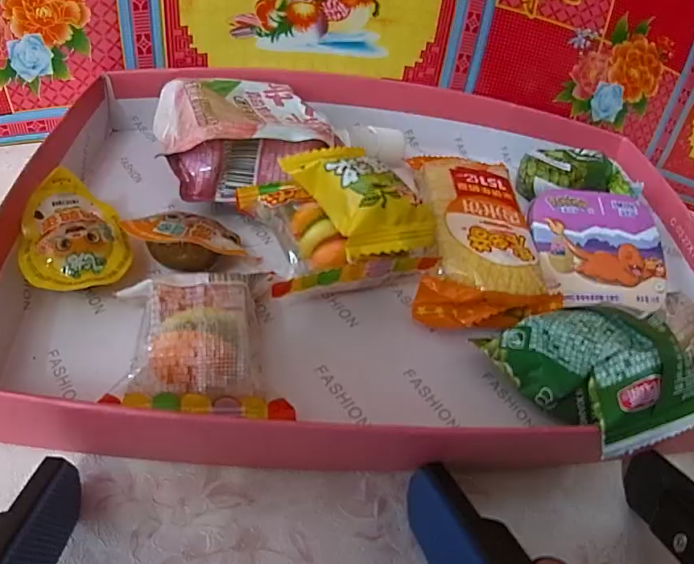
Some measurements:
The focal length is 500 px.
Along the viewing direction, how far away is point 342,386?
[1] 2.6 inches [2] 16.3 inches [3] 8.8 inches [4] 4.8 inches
[4]
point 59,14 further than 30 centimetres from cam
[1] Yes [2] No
[2]
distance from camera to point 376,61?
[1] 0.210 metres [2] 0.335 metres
[1]
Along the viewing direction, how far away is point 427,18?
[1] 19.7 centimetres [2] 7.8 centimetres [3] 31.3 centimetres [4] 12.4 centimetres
[1]
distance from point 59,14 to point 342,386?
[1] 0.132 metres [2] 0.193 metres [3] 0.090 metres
[2]
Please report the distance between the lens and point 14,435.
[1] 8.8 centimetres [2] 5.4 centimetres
[1]
